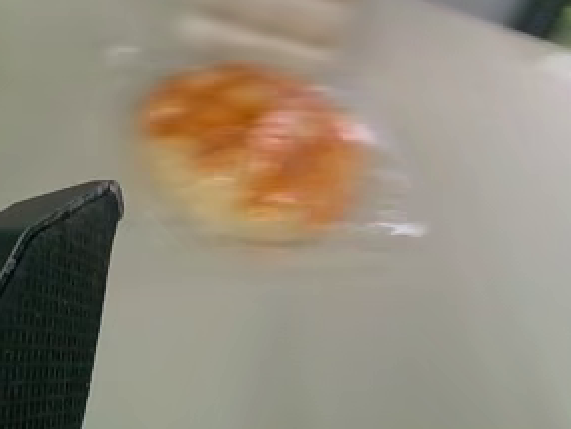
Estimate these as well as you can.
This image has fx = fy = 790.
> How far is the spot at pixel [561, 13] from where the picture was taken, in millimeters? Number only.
755
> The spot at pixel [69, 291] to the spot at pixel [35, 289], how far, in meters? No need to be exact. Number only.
0.01
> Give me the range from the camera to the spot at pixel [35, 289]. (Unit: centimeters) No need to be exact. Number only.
7
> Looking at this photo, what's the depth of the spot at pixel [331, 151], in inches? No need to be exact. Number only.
14
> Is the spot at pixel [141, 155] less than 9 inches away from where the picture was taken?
No
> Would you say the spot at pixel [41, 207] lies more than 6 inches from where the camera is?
No
